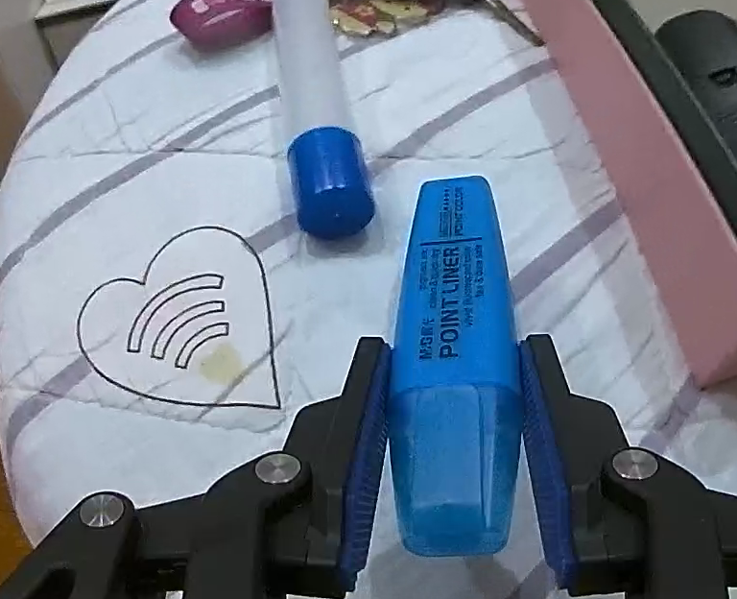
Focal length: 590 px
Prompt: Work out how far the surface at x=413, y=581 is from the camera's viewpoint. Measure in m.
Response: 0.135

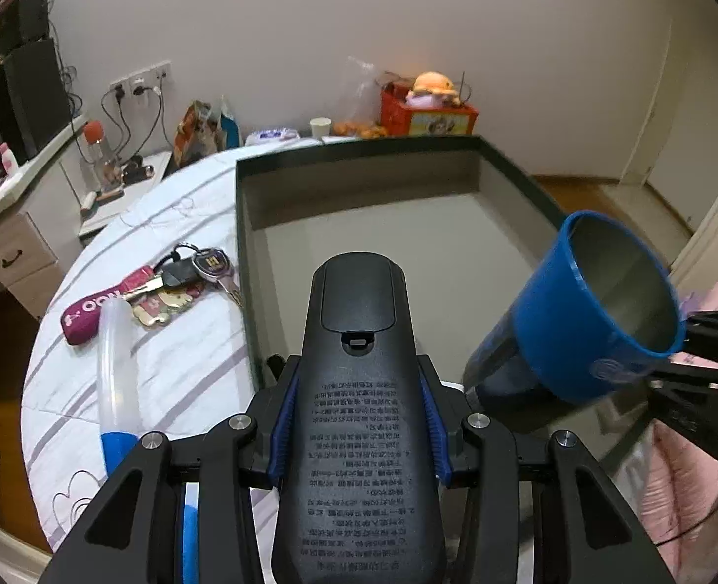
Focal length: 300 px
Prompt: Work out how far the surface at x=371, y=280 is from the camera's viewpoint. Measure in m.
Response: 0.120

